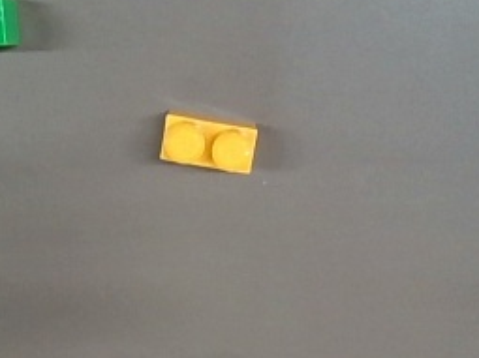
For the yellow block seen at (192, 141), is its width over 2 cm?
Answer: yes
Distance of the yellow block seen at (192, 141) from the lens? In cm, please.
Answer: The estimated depth of the yellow block seen at (192, 141) from the camera is 48.4 cm.
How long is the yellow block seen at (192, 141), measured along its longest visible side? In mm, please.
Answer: Based on the photo, the length of the yellow block seen at (192, 141) is estimated at 60 mm.
